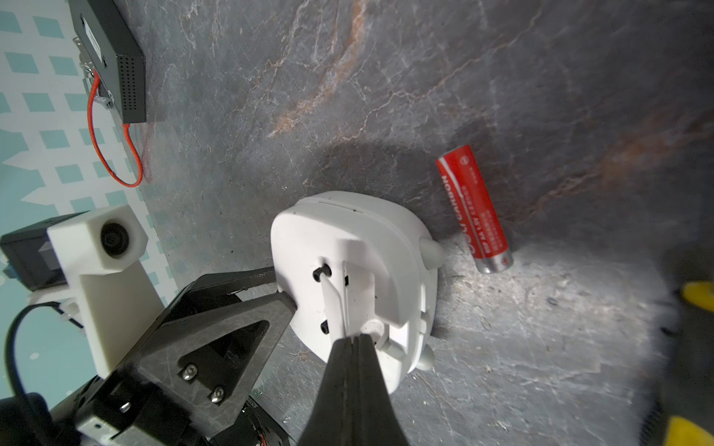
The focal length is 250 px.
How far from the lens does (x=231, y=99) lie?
0.201m

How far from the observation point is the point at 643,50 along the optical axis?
0.068m

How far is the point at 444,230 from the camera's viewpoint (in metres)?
0.119

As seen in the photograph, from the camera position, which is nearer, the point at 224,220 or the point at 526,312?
the point at 526,312

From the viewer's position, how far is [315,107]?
14.8cm

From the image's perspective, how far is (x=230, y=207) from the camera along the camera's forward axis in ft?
0.857

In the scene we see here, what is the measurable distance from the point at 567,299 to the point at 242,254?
272 mm

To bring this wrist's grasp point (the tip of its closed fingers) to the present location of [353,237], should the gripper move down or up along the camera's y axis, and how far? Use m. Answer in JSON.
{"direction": "up", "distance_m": 0.042}

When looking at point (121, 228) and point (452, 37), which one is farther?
point (121, 228)

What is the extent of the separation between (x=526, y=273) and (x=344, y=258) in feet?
0.247

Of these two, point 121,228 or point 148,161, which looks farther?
point 148,161

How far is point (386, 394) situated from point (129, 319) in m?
0.156

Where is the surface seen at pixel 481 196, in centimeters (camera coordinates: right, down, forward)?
(4.9, -0.7, 9.5)

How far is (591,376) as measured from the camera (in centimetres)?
9.8

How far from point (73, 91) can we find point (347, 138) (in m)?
0.653

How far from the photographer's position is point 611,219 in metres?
0.081

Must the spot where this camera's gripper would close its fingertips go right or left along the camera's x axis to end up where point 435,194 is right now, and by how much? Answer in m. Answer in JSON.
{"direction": "right", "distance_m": 0.039}

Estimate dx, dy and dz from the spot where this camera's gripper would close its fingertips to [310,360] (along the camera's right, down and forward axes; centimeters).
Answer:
(-4.1, 8.3, 15.2)

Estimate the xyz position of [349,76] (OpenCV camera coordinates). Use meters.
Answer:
(-0.001, -0.066, 0.127)

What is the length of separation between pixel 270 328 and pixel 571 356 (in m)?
0.143

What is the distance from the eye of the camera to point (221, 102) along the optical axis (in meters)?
0.210

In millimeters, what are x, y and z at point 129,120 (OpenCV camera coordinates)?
(-299, -120, 335)

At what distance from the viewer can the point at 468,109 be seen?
9.8 cm

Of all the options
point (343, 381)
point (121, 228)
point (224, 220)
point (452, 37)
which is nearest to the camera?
point (343, 381)

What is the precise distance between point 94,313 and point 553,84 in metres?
0.215

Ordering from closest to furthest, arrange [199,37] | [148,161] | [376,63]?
[376,63], [199,37], [148,161]

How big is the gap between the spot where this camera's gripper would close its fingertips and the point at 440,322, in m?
0.063
